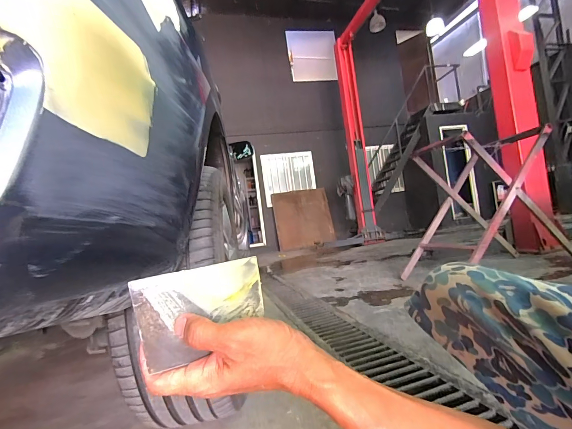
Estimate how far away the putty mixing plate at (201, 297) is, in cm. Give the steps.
Edges: (138, 329), (263, 301)
Real span ≈ 12.1 cm
Apparent span = √((263 − 138)² + (329 − 301)²) = 128 px
Focal length ≈ 310 px
Depth = focal length × real span ÷ apparent span = 310 × 12.1 ÷ 128 = 29.3 cm
